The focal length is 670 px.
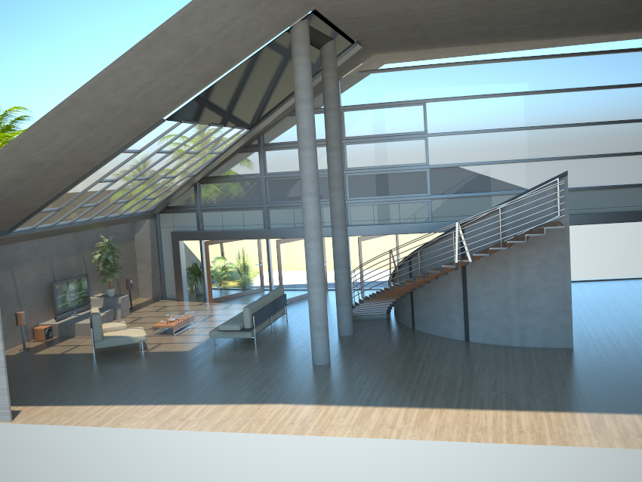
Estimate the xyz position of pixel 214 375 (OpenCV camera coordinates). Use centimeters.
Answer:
(-214, 270, 1358)

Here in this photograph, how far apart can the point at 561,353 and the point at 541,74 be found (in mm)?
8629

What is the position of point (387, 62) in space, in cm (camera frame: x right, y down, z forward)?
(206, -549, 2047)

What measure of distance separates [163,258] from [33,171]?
9.84 meters

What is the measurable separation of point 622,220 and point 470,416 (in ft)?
34.3

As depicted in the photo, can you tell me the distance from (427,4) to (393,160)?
256 inches

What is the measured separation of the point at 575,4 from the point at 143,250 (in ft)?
50.0

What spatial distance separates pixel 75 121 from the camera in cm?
1160

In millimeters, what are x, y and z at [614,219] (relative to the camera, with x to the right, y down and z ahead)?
(8102, -595, 18446)

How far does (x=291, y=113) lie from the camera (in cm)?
1983

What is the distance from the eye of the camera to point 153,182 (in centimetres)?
1837

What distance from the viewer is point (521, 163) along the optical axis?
1878 cm

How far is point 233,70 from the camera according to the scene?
13.5 meters

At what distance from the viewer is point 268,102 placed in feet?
56.5

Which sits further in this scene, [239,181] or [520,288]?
[239,181]

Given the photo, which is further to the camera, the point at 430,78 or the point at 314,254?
the point at 430,78

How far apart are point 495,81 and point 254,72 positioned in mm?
7640

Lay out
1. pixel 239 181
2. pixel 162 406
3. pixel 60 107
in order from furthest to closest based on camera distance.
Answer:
1. pixel 239 181
2. pixel 162 406
3. pixel 60 107

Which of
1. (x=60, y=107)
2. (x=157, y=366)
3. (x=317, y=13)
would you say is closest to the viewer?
(x=60, y=107)

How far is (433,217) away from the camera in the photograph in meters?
19.3

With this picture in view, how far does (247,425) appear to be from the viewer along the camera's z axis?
10.8m

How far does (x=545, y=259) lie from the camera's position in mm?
13704

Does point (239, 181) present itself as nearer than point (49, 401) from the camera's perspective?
No
